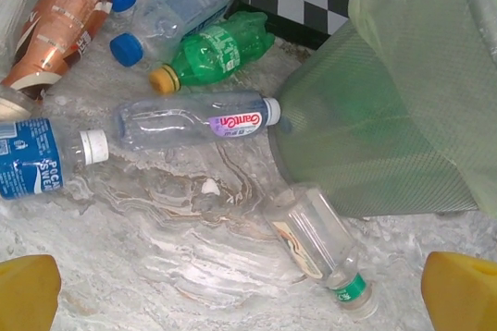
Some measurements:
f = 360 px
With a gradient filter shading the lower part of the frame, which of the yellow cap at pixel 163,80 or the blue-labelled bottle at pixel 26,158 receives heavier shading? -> the blue-labelled bottle
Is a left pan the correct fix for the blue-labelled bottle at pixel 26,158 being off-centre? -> yes
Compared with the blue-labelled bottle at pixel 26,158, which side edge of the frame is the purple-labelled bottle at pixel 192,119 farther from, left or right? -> left
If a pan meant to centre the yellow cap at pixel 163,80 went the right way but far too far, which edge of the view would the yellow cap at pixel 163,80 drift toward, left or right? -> right
